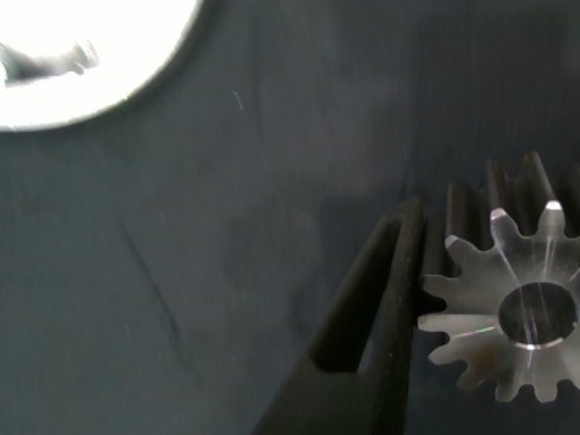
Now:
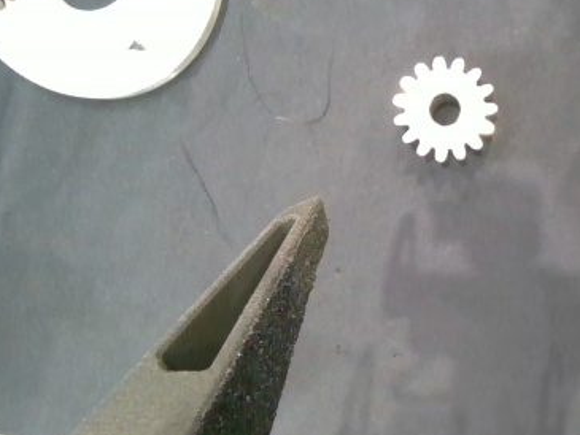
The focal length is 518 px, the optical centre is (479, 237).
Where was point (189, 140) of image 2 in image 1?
[137, 220]
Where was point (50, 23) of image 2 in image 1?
out of view
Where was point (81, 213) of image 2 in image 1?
out of view
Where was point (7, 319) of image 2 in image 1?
out of view
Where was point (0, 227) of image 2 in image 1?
out of view
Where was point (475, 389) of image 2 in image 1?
out of view
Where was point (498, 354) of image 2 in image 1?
out of view
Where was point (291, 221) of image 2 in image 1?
on the gripper
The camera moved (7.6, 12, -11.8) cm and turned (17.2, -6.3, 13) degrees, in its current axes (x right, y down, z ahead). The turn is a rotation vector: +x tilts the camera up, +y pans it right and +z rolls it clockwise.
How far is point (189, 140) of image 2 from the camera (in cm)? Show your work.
Match in image 1: (137, 220)
Lens distortion: small
Without the rotation = (137, 220) rotated by (-17.2, 6.3, -13) degrees = (219, 446)
Parallax in y = 446 − 140 = 306 px
Pixels from centre = 446 − 237 = 209 px
Depth = (focal length × move down − pixels from centre × move ahead) ÷ parallax = (518 × 12 − 209 × (-11.8)) ÷ 306 = (6216 − (-2466.2)) ÷ 306 = 8682.2 ÷ 306 = 28.4 cm
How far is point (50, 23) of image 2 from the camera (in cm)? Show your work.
Match in image 1: out of view, so can't triangulate
Estimated depth ≈ 27.1 cm
